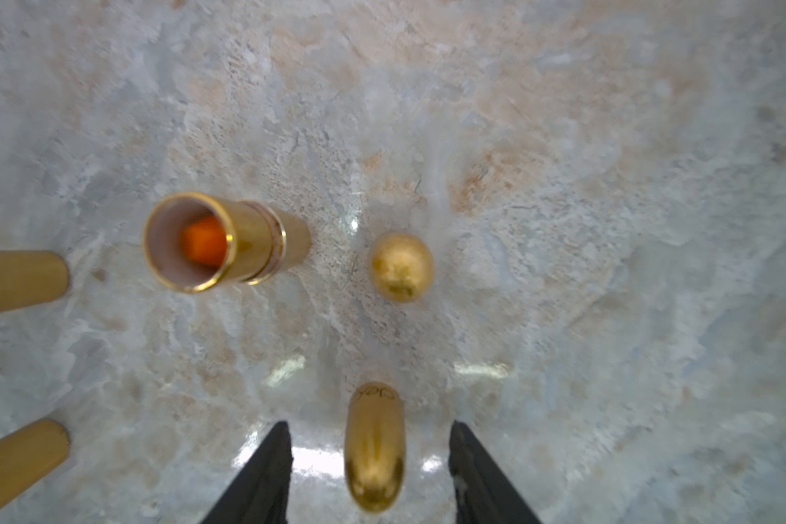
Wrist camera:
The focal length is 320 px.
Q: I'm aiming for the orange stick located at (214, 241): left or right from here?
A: Left
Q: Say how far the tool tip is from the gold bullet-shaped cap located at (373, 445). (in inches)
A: About 0.5 in
